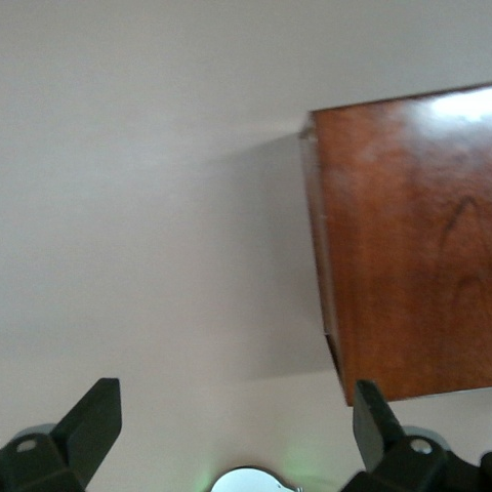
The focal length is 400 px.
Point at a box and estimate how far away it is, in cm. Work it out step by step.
Position in the image: (443, 235)
Endpoints: (428, 94), (467, 389)
Size in the image = √((467 − 428)² + (389 − 94)²) = 298 px
Actual size ≈ 33.8 cm
Depth = focal length × actual size ÷ size in the image = 400 × 33.8 ÷ 298 = 45.4 cm
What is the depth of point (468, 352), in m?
0.46
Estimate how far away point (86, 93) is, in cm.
62.5
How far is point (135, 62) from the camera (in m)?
0.61
